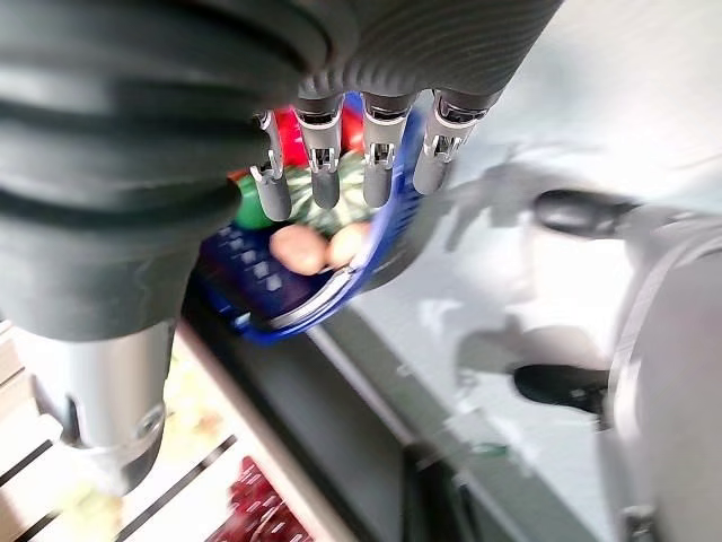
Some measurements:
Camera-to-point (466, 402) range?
700 millimeters.
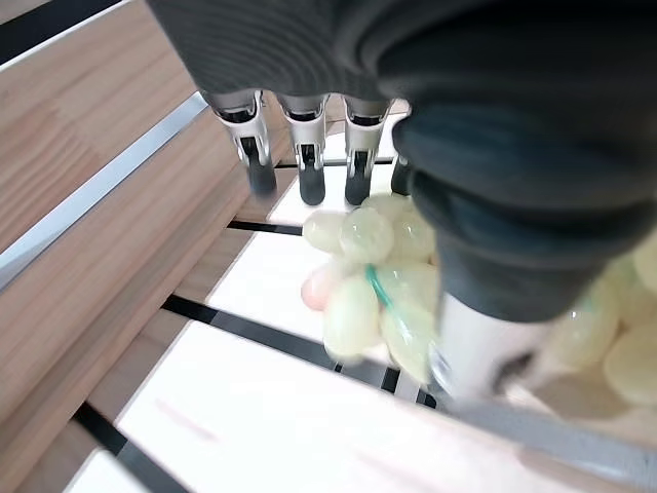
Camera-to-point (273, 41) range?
65 millimeters.
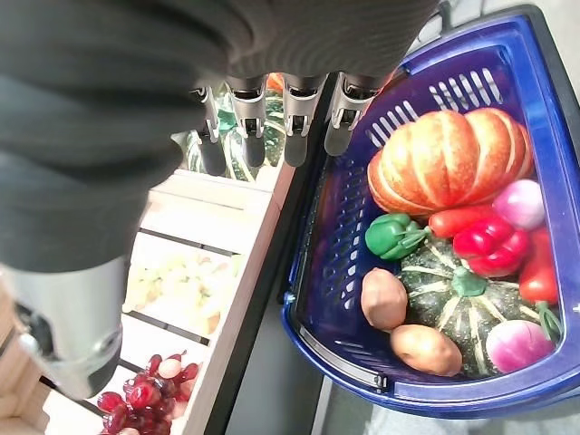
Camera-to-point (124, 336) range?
507 millimeters.
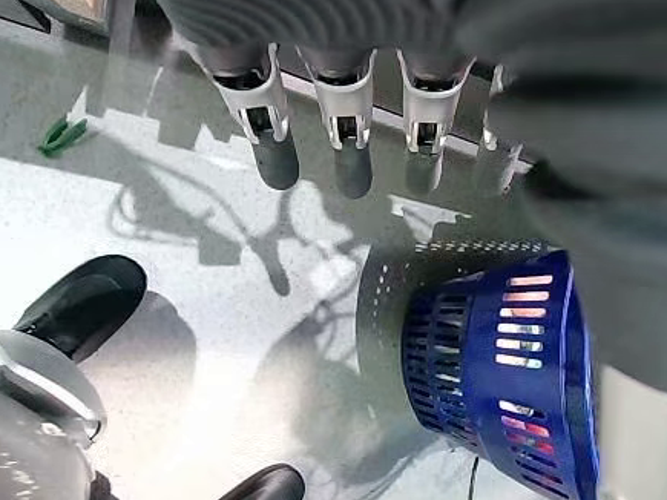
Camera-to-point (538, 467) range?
408 millimeters.
